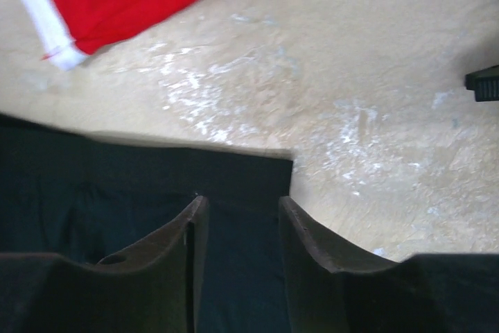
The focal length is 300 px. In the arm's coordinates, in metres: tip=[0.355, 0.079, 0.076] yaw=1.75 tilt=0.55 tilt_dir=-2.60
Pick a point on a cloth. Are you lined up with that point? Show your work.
Cloth: pixel (80, 26)
Spot straight below the gripper: (264, 159)
Offset right in the picture ≈ -0.116 m
Offset up in the picture ≈ 0.085 m
Picture right, in the arm's axes = (cos(yaw), sin(yaw)) = (cos(1.75), sin(1.75)) = (-0.178, 0.984)
Picture up, in the arm's axes = (-sin(yaw), cos(yaw)) = (-0.984, -0.178)
Move = offset right × picture right + offset up × picture up = -0.116 × (-0.178, 0.984) + 0.085 × (-0.984, -0.178) = (-0.063, -0.129) m
New position = tip + move = (0.355, 0.079) + (-0.063, -0.129) = (0.292, -0.050) m
Length of the move = √((-0.063)² + (-0.129)²) = 0.144 m
Lined up (within 0.02 m)? 0.144 ≥ 0.02, so no
